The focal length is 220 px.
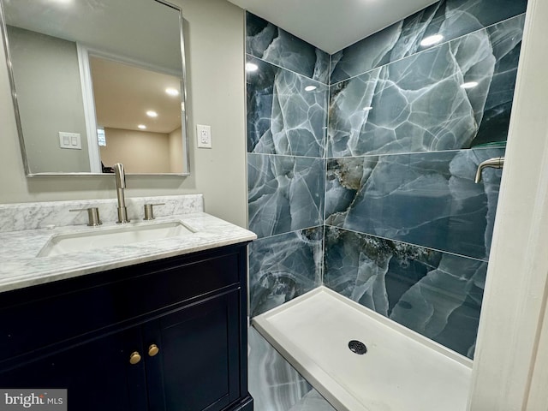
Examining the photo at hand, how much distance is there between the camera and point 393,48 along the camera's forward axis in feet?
4.76

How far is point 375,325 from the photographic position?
5.32 feet

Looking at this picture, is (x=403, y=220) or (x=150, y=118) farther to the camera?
(x=403, y=220)

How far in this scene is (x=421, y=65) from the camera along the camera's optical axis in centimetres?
133

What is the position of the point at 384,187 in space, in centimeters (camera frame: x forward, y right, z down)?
(155, 77, -13)

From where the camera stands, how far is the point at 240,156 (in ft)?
4.67

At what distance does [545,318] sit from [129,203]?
4.38 feet

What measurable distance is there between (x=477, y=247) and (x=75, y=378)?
172cm

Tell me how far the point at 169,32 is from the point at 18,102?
704 mm

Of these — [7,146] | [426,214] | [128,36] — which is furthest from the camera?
[426,214]

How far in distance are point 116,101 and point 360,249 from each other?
178 cm

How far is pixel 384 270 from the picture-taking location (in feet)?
5.24

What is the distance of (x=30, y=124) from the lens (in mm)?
883

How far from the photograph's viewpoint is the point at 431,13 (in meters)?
1.27

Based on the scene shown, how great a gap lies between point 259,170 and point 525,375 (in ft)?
4.48

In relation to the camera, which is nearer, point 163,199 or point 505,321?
point 505,321

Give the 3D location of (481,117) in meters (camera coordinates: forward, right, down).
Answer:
(1.14, 1.07, -0.45)

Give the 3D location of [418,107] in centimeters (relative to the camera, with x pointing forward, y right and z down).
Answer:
(137, 89, -60)

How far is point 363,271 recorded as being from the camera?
1.73 m

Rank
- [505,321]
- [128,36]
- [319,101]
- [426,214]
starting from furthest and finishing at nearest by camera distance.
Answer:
[319,101]
[426,214]
[128,36]
[505,321]

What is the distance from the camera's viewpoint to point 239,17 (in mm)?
1328

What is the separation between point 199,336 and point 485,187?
1.50 metres

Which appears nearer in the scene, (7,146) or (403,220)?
(7,146)
